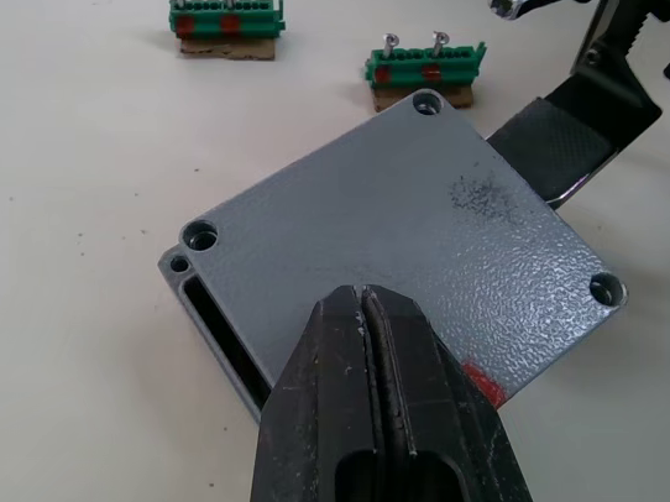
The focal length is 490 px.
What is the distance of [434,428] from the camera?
0.060 meters

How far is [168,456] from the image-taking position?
13.6 centimetres

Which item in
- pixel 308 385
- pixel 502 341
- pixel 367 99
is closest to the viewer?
pixel 308 385

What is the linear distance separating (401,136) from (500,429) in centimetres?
8.3

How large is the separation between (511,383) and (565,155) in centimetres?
7.4

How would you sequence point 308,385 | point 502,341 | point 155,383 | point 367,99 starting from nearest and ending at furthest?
point 308,385
point 502,341
point 155,383
point 367,99

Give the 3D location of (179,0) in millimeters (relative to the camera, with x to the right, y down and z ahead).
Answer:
(-64, -103, 197)

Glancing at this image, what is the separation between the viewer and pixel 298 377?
0.227 feet

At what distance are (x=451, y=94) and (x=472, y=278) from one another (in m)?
0.123

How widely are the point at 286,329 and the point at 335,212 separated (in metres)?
0.031

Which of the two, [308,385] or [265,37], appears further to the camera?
[265,37]

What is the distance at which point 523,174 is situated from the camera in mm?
139

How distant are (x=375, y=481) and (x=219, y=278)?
0.061m

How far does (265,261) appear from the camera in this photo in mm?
110

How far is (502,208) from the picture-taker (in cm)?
11.9

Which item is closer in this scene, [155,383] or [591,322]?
[591,322]

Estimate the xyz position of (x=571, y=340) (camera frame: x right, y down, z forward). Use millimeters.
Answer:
(51, 19, 105)

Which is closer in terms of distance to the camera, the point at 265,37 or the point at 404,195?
the point at 404,195

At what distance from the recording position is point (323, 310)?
8.5 centimetres

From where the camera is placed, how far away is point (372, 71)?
0.202 m

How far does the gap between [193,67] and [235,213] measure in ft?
0.413

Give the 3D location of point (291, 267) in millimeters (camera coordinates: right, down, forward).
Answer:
(-10, 4, 110)

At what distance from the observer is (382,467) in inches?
2.38
